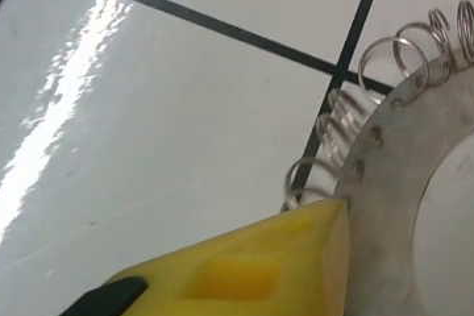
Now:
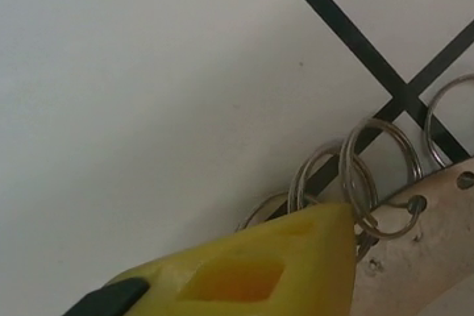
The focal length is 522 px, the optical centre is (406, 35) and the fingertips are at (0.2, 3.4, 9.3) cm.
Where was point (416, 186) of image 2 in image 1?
[370, 122]
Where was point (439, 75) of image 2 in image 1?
[353, 52]
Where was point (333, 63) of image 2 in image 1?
[288, 73]
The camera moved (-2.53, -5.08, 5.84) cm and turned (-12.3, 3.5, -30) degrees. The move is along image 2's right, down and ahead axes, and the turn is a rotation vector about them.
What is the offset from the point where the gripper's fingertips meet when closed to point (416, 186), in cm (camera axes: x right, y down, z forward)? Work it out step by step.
In image 1: (370, 122)
Lens distortion: small
Without the rotation = (370, 122) rotated by (12.3, -3.5, 30) degrees = (329, -23)
Shift in y = -23 − 186 = -209 px
Pixels from centre = -23 − 35 = -58 px
Depth = (focal length × move down − pixels from centre × move ahead) / shift = (522 × (-5.08) − (-58) × 5.84) / (-209) = (-2651.76 − (-338.72)) / (-209) = -2313.04 / (-209) = 11.1 cm
Right of the camera = (x − centre x) × depth / focal length = (416 − 406) × 11.1 / 522 = 0.2 cm
Down from the camera = (y − centre y) × depth / focal length = (186 − 35) × 11.1 / 522 = 3.2 cm
From the fingertips = (right, down, depth) − fingertips = (0.2, 3.2, 11.1) − (0.2, 3.4, 9.3) = (0.0, -0.2, 1.8) cm
Between the fingers? no
